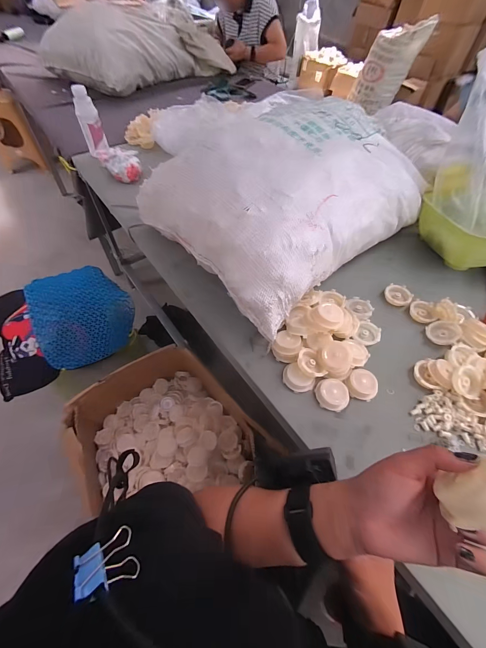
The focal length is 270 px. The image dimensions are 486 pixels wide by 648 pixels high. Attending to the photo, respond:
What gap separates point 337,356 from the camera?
1.610 ft

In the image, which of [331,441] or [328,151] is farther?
[328,151]

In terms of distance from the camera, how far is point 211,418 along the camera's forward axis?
0.88 m

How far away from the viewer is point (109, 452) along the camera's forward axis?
85.8 centimetres

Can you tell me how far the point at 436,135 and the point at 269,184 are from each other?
1.835 feet

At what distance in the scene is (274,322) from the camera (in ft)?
1.62

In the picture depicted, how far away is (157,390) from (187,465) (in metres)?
0.31

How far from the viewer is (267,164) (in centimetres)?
48.1

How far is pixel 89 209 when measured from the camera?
1.17m

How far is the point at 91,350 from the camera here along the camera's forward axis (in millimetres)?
817

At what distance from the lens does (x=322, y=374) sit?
48.4cm

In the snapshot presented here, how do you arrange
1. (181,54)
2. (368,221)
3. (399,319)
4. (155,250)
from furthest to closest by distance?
(181,54), (155,250), (399,319), (368,221)

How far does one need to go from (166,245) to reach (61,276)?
473 mm

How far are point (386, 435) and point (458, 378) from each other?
6.59 inches

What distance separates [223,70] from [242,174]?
1.61 m

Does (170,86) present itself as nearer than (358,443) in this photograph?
No

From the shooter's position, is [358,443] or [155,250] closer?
[358,443]

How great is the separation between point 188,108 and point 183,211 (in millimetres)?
691

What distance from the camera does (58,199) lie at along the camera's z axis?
6.013 feet

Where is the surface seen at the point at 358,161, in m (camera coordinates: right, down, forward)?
(0.223, -0.314, 0.528)

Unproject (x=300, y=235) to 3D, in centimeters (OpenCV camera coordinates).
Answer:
(9.9, -15.2, 47.1)

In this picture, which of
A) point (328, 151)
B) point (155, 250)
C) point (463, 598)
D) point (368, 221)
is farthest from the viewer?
point (155, 250)

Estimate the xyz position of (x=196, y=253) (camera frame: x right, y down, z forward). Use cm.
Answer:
(-9.3, -14.2, 55.2)
